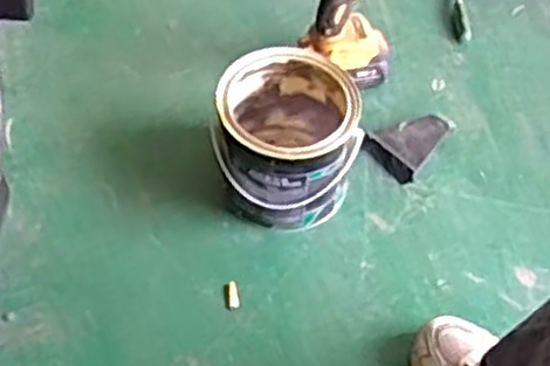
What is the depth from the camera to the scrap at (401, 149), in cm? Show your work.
Opposite edges: (443, 117), (396, 181)
Real size across the view: about 10.6 cm
Apparent size = sqrt((443 - 396)^2 + (181 - 117)^2) = 79 px
Focal length: about 840 px
Depth = focal length * real size / apparent size = 840 * 10.6 / 79 = 112.7 cm
